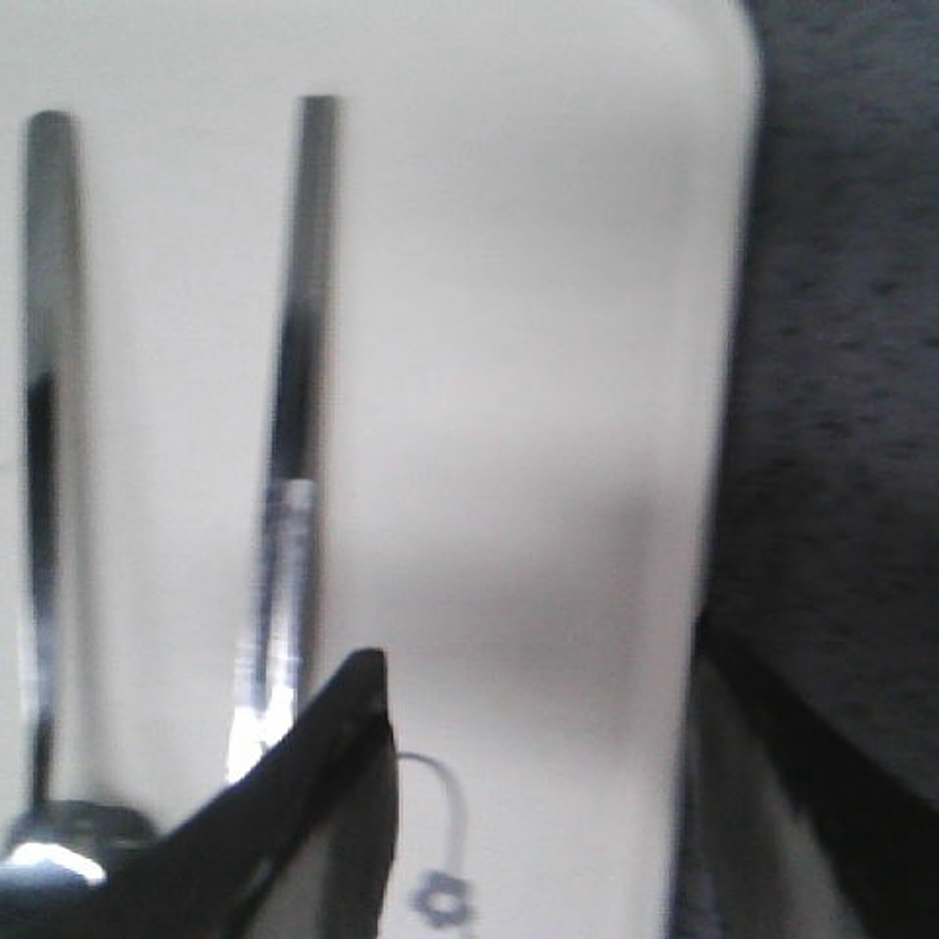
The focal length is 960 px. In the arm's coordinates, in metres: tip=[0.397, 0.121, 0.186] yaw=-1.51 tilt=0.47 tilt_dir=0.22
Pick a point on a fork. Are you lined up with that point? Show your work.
Fork: at (44, 431)
Going straight down, the gripper lands at: (577, 648)
Error right in the picture ≈ -0.104 m
Error up in the picture ≈ 0.044 m
Picture right, in the arm's axes = (cos(yaw), sin(yaw)) = (cos(-1.51), sin(-1.51)) = (0.061, -0.998)
Picture up, in the arm's axes = (-sin(yaw), cos(yaw)) = (0.998, 0.061)
Move = error right × picture right + error up × picture up = -0.104 × (0.061, -0.998) + 0.044 × (0.998, 0.061) = (0.038, 0.106) m
Goal = tip + move = (0.397, 0.121) + (0.038, 0.106) = (0.435, 0.227) m
Length of the move = √(0.038² + 0.106²) = 0.113 m
Lined up (within 0.02 m)? 0.113 ≥ 0.02, so no
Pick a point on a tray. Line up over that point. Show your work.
Tray: at (533, 294)
Going straight down, the gripper lands at: (577, 648)
Error right in the picture ≈ -0.007 m
Error up in the picture ≈ 0.069 m
Picture right, in the arm's axes = (cos(yaw), sin(yaw)) = (cos(-1.51), sin(-1.51)) = (0.061, -0.998)
Picture up, in the arm's axes = (-sin(yaw), cos(yaw)) = (0.998, 0.061)
Move = error right × picture right + error up × picture up = -0.007 × (0.061, -0.998) + 0.069 × (0.998, 0.061) = (0.068, 0.011) m
Goal = tip + move = (0.397, 0.121) + (0.068, 0.011) = (0.465, 0.132) m
Length of the move = √(0.068² + 0.011²) = 0.069 m
Lined up before the move (within 0.02 m)? 0.069 ≥ 0.02, so no
